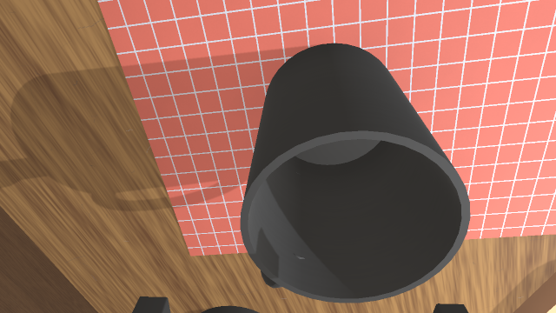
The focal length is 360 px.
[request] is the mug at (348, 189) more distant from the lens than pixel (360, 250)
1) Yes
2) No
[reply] 1
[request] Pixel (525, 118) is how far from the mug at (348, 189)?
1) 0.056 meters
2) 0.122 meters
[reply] 2
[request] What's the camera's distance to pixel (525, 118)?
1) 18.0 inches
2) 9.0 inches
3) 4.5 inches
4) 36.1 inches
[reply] 2
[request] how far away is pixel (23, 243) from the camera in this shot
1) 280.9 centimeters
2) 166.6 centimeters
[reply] 2
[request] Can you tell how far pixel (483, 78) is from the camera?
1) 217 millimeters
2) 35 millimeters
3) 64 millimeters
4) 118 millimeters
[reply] 1
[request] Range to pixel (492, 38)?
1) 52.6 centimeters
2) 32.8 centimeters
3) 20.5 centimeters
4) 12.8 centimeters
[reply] 3
